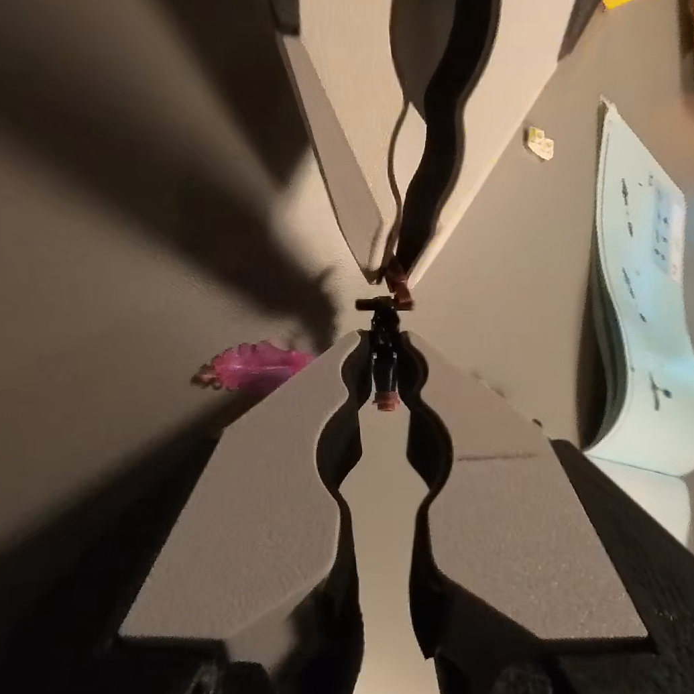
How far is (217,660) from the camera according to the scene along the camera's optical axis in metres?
0.062

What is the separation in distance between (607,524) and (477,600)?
0.97 inches

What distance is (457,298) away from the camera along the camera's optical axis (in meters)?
0.196

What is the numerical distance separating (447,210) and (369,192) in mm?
21

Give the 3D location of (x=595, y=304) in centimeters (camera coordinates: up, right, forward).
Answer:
(2.1, 12.4, 26.0)

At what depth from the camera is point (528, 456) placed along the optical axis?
0.290 ft

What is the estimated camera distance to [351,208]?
0.438 ft

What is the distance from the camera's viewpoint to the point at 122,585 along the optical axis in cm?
7.2

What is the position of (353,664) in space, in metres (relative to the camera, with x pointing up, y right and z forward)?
(-0.091, 0.002, 0.149)

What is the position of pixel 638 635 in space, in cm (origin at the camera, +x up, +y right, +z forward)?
(-3.5, 3.5, 6.0)

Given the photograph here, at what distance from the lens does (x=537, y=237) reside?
0.236 metres

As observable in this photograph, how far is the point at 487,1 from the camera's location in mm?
114

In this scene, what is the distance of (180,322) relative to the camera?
0.130 meters

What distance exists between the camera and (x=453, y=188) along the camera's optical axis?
13.2cm
